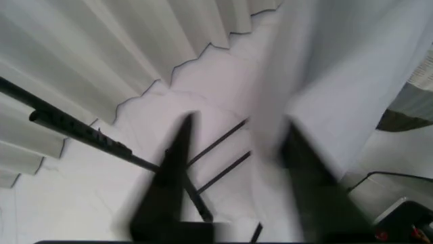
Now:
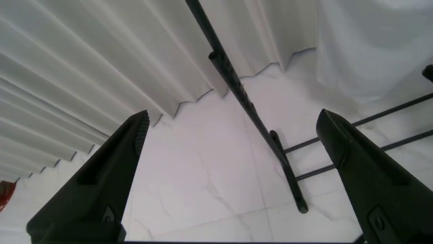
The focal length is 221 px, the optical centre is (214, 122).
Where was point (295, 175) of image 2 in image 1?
[197, 189]
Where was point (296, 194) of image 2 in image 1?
[200, 207]
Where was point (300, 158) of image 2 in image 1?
[199, 169]
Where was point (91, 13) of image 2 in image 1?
out of view
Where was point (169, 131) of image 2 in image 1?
[57, 175]
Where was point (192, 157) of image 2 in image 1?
[90, 199]
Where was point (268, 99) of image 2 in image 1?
[159, 117]
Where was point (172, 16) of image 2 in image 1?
[12, 49]
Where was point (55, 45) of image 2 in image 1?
out of view
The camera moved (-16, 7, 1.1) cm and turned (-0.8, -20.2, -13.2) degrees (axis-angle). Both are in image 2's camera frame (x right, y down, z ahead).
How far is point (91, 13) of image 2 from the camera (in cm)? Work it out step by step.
Same point in image 1: out of view, so can't triangulate
Depth ≈ 100.1 cm
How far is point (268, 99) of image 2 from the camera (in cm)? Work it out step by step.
Same point in image 1: (159, 117)
Lens distortion: small
Without the rotation = (159, 117) rotated by (0.8, 20.2, 13.2) degrees = (240, 111)
Shift in x = 240 - 268 = -28 px
Pixels from centre = 240 - 214 = 26 px
Depth = (focal length · move right - pixels from centre · move ahead) / shift = (221 · (-16) - 26 · 1.1) / (-28) = (-3536 - 28.6) / (-28) = -3564.6 / (-28) = 127.3 cm
